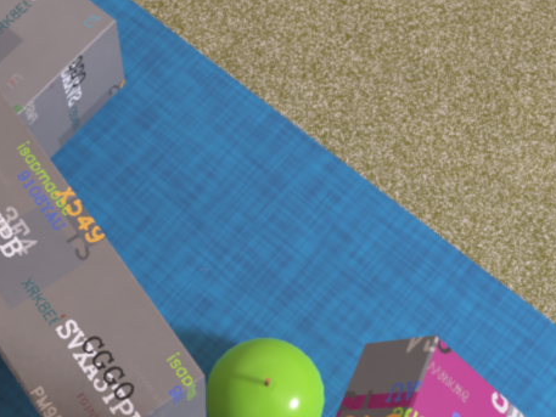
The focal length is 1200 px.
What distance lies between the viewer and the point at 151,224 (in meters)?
0.715

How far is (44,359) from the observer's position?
47.3 cm

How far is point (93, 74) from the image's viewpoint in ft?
2.294

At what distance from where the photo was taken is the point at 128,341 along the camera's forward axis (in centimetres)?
47.8

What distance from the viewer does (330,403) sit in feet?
2.231

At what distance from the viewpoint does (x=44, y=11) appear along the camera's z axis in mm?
677

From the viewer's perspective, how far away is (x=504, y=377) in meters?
0.691

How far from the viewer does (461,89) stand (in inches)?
57.61

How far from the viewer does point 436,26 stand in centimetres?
149.4
